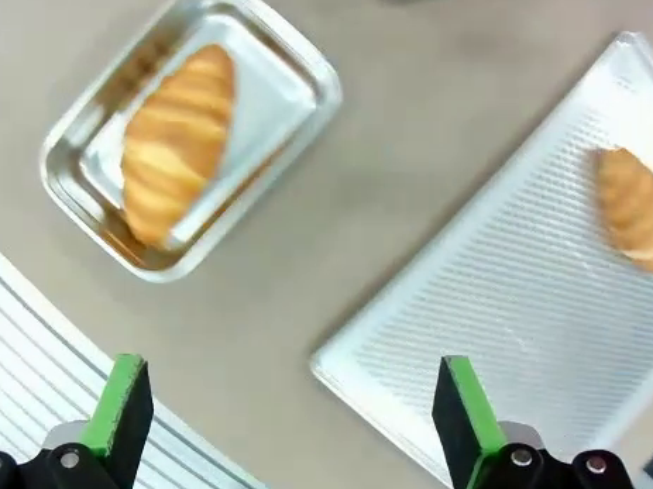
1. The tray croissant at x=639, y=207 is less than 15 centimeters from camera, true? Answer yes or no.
No.
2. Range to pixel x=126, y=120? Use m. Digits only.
0.34
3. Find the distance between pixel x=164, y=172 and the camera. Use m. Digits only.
0.32
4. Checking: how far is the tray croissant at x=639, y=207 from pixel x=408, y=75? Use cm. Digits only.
22
